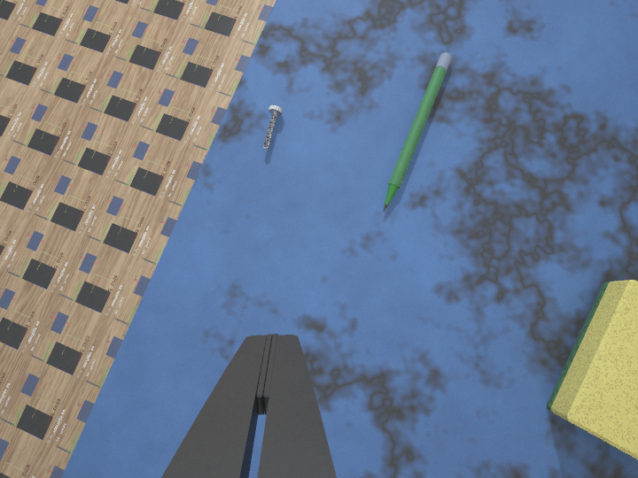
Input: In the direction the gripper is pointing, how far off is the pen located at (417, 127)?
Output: approximately 26.3 cm
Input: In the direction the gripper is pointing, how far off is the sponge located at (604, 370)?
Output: approximately 13.9 cm
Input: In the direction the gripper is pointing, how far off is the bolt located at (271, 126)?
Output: approximately 27.7 cm
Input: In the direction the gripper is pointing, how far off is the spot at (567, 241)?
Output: approximately 21.4 cm
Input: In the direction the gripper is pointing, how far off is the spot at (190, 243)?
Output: approximately 23.9 cm
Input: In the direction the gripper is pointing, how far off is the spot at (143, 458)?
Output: approximately 15.4 cm
